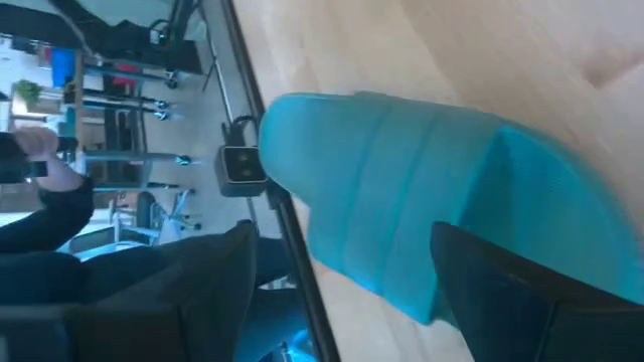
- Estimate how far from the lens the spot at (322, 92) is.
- Depth: 0.285 m.
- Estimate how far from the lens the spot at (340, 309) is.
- Somewhere near 0.267 m.
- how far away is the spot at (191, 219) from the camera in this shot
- 3.317 m or so.
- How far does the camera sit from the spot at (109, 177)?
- About 3.314 m from the camera.
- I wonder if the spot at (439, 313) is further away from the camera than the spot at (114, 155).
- no
